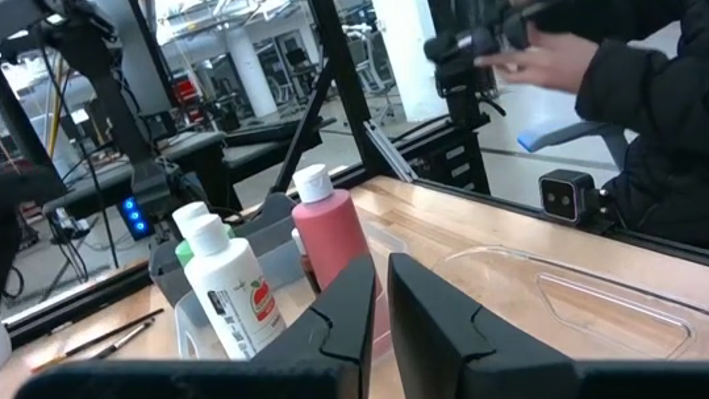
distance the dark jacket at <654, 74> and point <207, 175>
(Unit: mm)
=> 953 millimeters
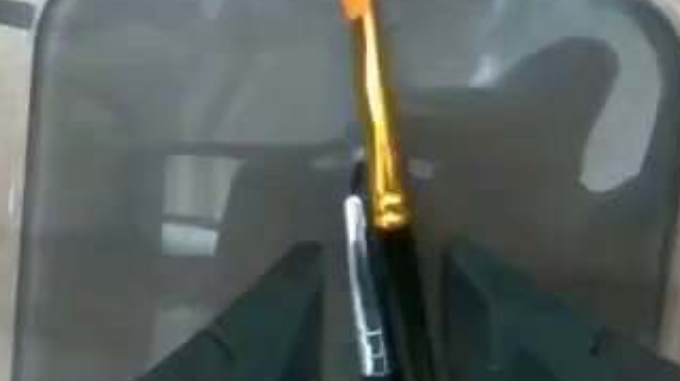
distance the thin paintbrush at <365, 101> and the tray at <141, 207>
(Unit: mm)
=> 50 millimeters
